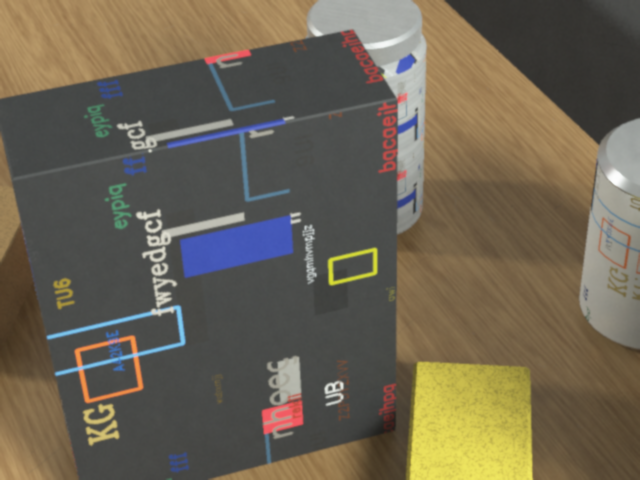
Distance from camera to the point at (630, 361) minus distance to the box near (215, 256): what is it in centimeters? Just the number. 14.5
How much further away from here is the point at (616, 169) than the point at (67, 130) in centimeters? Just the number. 12.9
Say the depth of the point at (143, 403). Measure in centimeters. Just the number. 64.8
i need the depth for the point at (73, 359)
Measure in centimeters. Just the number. 61.7
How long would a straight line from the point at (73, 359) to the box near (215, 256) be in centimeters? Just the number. 8.0
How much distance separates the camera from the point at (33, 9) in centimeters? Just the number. 104.8
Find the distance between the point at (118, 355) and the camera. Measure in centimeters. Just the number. 62.4
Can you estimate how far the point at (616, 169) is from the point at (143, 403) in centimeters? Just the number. 26.3
